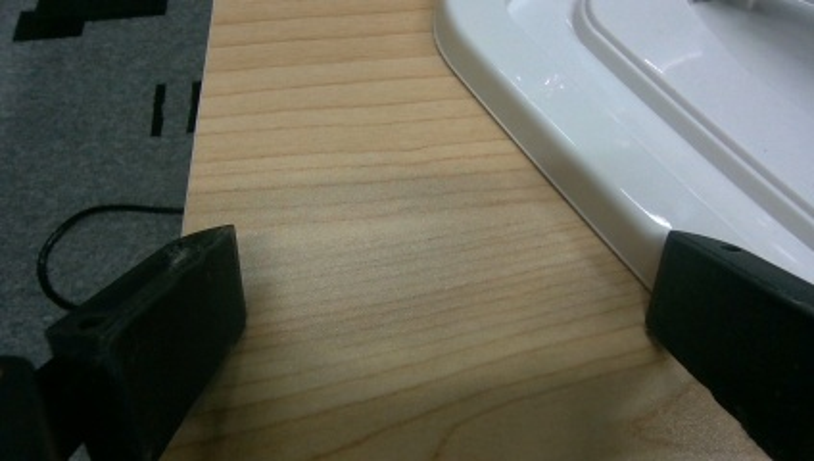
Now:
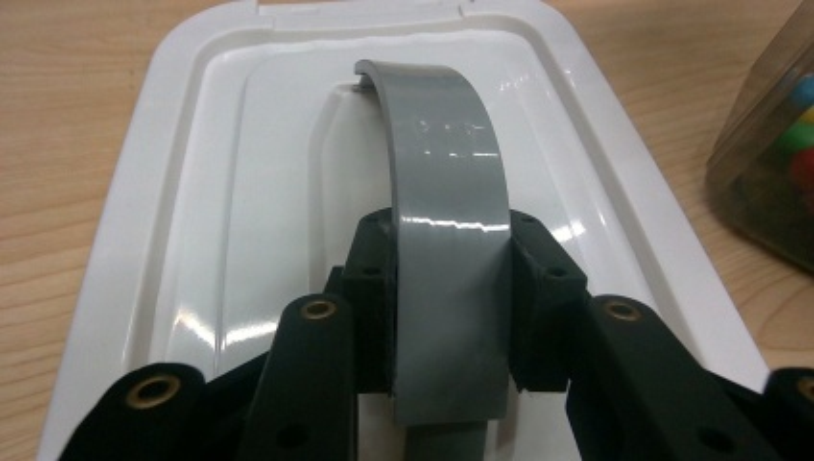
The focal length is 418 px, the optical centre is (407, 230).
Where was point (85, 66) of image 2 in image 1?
out of view
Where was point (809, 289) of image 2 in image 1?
out of view
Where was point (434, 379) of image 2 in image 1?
out of view
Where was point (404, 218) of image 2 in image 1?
out of view
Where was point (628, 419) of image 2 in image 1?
on the gripper
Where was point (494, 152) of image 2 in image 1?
out of view
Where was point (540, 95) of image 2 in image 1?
out of view
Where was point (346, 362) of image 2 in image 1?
on the gripper
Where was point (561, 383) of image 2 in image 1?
on the gripper
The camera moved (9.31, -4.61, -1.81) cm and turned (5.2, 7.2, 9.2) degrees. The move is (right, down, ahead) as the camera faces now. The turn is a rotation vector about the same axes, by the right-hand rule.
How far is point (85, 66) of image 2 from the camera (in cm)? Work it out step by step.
Same point in image 1: out of view, so can't triangulate
Estimated depth ≈ 20.2 cm
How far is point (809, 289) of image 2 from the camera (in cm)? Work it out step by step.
Same point in image 1: out of view, so can't triangulate
Estimated depth ≈ 15.4 cm
